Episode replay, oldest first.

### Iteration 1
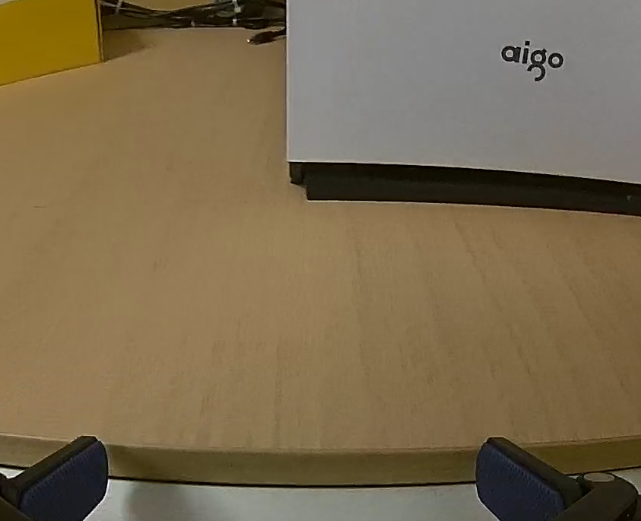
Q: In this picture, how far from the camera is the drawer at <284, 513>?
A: The depth is 6 inches.

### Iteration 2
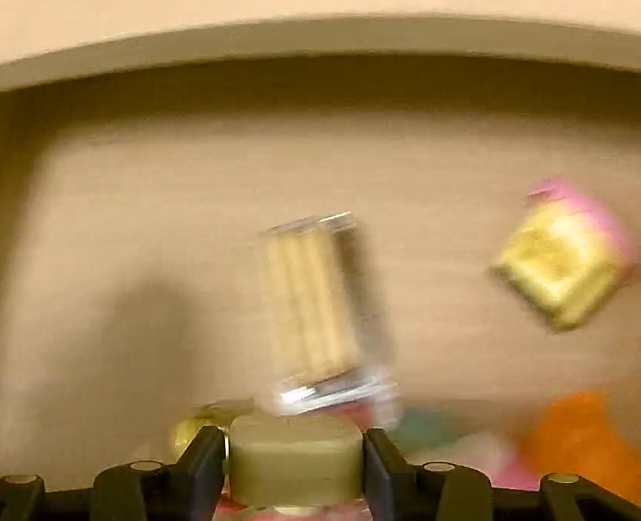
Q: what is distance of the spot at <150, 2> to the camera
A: Roughly 7 inches from the viewpoint.
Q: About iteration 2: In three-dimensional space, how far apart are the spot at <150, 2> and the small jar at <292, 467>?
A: It comes to 6 inches.
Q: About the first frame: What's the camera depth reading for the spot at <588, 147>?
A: The camera is 10 inches from the spot at <588, 147>.
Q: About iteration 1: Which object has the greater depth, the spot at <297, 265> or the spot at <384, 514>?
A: The spot at <297, 265> is the farther one.
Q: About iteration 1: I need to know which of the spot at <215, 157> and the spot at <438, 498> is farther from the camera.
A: The spot at <215, 157> is deeper.
